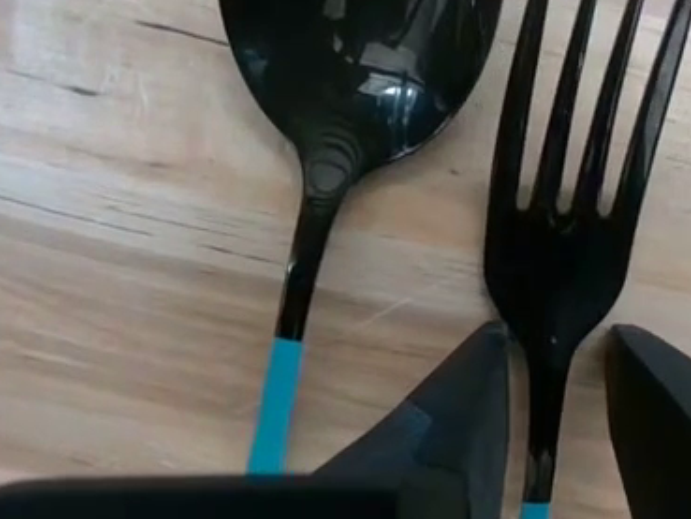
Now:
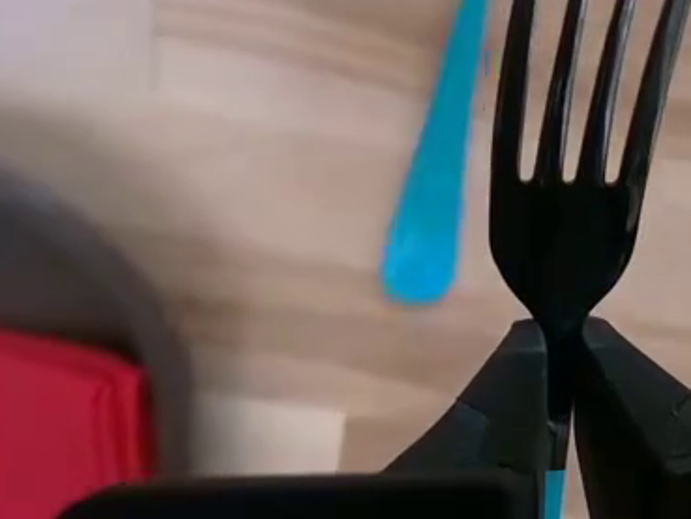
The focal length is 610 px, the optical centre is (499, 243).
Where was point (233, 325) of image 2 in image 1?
out of view
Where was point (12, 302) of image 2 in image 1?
out of view
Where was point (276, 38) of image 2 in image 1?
hidden
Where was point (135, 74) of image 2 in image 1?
out of view
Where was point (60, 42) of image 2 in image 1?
out of view
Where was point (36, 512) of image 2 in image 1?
out of view
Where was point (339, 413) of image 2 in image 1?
out of view
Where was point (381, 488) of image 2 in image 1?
on the gripper
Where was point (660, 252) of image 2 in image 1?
out of view
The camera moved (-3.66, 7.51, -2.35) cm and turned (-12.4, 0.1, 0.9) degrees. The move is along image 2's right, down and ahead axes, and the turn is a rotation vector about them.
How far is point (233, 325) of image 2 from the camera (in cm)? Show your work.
Same point in image 1: out of view, so can't triangulate
Estimated depth ≈ 17.5 cm
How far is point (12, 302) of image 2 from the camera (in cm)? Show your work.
Same point in image 1: out of view, so can't triangulate
Estimated depth ≈ 16.9 cm
